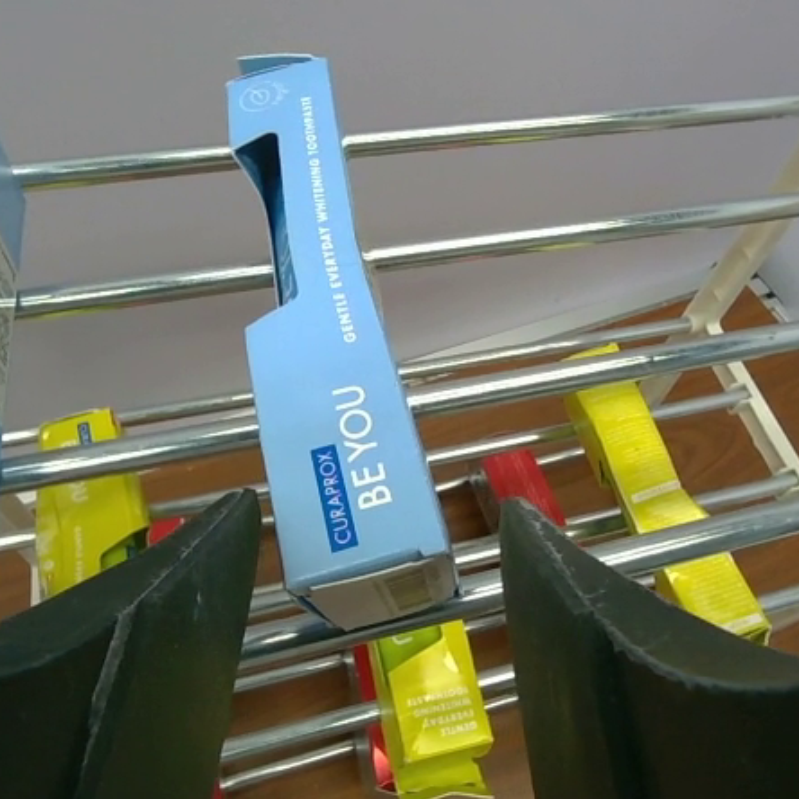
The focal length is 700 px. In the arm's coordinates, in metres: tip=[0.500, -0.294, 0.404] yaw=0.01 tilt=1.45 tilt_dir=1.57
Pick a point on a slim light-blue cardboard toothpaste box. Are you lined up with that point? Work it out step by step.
Slim light-blue cardboard toothpaste box: pixel (366, 555)
Where the gripper would land if lowered vertically: (377, 510)
Error right in the picture ≈ -0.002 m
Error up in the picture ≈ -0.014 m
Picture right, in the arm's axes = (cos(yaw), sin(yaw)) = (cos(0.01), sin(0.01)) = (1.000, 0.010)
Picture up, in the arm's axes = (-sin(yaw), cos(yaw)) = (-0.010, 1.000)
Move = error right * picture right + error up * picture up = -0.002 * (1.000, 0.010) + (-0.014) * (-0.010, 1.000) = (-0.002, -0.014) m
Target = tip + move = (0.500, -0.294) + (-0.002, -0.014) = (0.498, -0.308) m
Distance to move = sqrt((-0.002)^2 + (-0.014)^2) = 0.014 m
Lined up (within 0.02 m)? 0.014 < 0.02, so yes
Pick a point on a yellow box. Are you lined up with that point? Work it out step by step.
Yellow box: pixel (627, 452)
Where the gripper would land if lowered vertically: (377, 510)
Error right in the picture ≈ 0.126 m
Error up in the picture ≈ 0.106 m
Picture right, in the arm's axes = (cos(yaw), sin(yaw)) = (cos(0.01), sin(0.01)) = (1.000, 0.010)
Picture up, in the arm's axes = (-sin(yaw), cos(yaw)) = (-0.010, 1.000)
Move = error right * picture right + error up * picture up = 0.126 * (1.000, 0.010) + 0.106 * (-0.010, 1.000) = (0.125, 0.107) m
Target = tip + move = (0.500, -0.294) + (0.125, 0.107) = (0.625, -0.187) m
Distance to move = sqrt(0.125^2 + 0.107^2) = 0.165 m
Lined up (within 0.02 m)? 0.165 >= 0.02, so no
